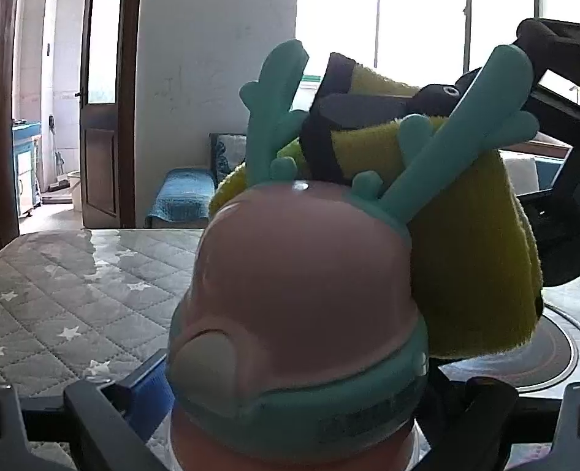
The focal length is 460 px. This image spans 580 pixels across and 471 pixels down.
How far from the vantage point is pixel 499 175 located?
100 mm

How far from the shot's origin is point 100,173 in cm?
257.9

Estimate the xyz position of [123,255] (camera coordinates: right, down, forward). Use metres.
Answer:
(-0.214, 0.025, 0.561)

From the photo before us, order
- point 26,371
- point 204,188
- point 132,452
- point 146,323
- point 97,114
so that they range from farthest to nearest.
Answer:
point 97,114, point 204,188, point 146,323, point 26,371, point 132,452

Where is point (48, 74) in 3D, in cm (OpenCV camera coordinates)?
(-206.7, -139.7, 335.5)

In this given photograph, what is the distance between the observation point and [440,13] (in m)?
2.814

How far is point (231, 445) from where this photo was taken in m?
0.087

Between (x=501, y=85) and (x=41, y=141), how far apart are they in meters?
4.042

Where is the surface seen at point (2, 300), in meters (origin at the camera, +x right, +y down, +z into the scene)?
(-0.304, 0.066, 0.412)

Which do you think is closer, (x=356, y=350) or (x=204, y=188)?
(x=356, y=350)

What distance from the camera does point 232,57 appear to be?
82.98 inches

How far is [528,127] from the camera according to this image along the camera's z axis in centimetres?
9.3

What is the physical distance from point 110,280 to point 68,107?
3633 mm

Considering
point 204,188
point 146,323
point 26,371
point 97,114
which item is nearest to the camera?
point 26,371

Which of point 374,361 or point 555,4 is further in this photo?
point 555,4

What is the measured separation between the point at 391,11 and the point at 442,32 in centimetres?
39.7

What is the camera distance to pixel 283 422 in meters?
0.079

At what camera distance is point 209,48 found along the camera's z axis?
2.083 meters

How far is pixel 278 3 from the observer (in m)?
2.069

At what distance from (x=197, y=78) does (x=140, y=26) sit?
0.413 meters

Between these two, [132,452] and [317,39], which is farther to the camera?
[317,39]

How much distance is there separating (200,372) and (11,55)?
267.0 cm

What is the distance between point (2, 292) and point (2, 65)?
7.062 feet
